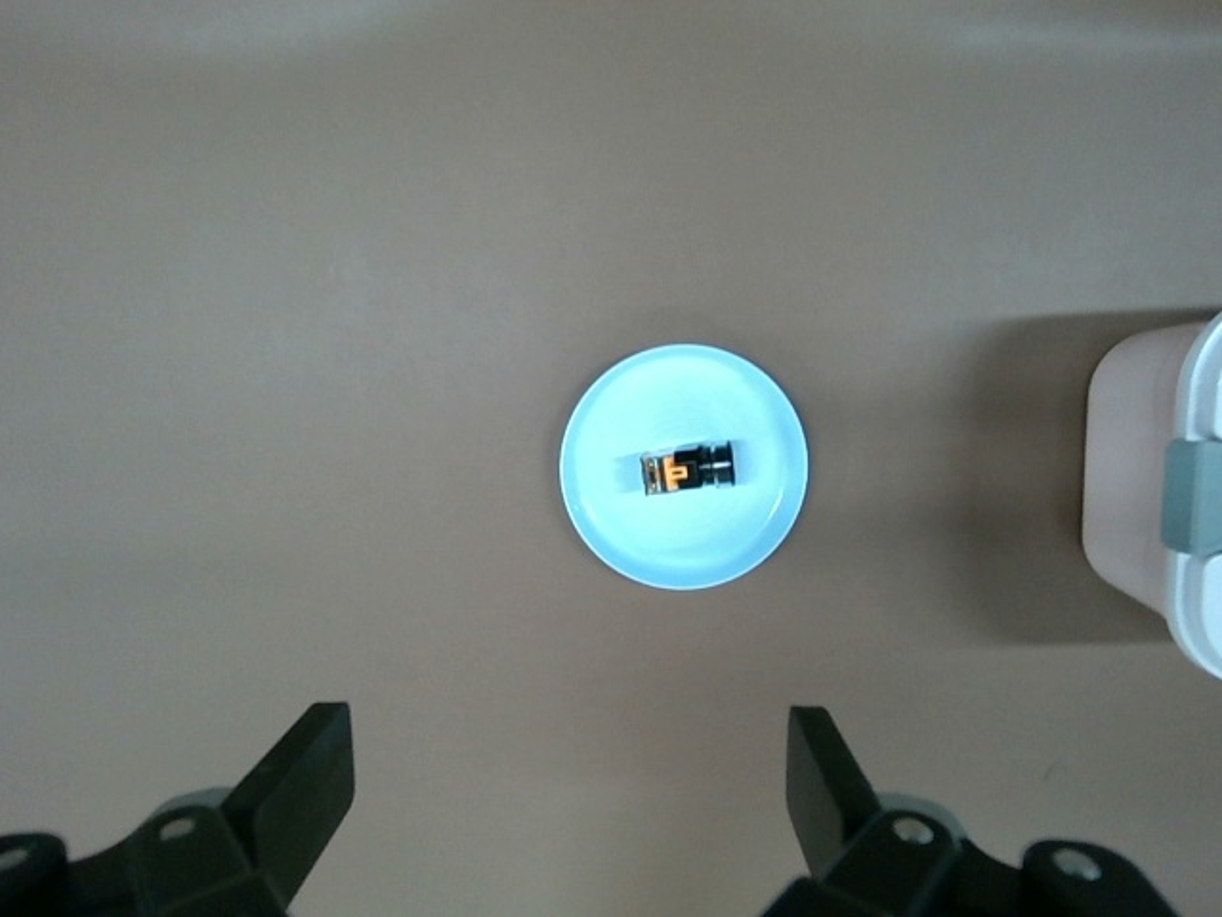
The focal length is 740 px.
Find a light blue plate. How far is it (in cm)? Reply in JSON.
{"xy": [631, 526], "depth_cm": 57.8}
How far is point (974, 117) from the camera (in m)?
0.534
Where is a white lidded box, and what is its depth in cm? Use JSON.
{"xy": [1148, 478], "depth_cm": 46.8}
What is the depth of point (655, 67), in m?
0.535
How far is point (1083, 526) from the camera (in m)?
0.572
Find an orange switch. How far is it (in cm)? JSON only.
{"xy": [688, 467], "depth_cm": 53.3}
